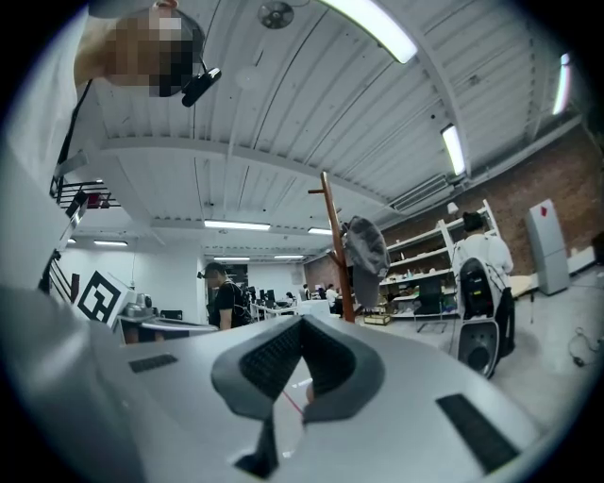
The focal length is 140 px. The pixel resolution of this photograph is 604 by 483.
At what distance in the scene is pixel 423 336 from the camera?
5.407ft

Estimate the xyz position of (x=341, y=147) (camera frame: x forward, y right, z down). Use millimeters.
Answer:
(1679, 502, -1249)

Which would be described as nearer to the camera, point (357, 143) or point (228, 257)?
point (357, 143)

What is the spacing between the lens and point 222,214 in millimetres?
2723

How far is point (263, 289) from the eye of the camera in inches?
171.04

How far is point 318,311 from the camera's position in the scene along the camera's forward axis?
1862mm

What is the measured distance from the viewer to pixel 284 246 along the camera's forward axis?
475.3 centimetres

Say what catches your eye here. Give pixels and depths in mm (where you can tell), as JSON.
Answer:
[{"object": "stand", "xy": [338, 257]}, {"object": "cap", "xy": [366, 247], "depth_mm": 389}]

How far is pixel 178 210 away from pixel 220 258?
7.086ft

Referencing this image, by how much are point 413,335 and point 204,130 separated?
4.125m

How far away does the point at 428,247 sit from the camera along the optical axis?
257.2cm

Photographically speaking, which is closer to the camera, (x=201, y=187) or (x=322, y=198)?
(x=201, y=187)

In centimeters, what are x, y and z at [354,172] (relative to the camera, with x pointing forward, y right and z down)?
(213.7, 83.2, -112.8)

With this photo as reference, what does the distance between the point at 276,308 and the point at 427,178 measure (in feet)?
15.339

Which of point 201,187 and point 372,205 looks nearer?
point 201,187

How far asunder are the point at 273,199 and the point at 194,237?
2.612 meters

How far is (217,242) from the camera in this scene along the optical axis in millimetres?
3910

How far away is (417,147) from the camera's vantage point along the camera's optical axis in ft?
5.296
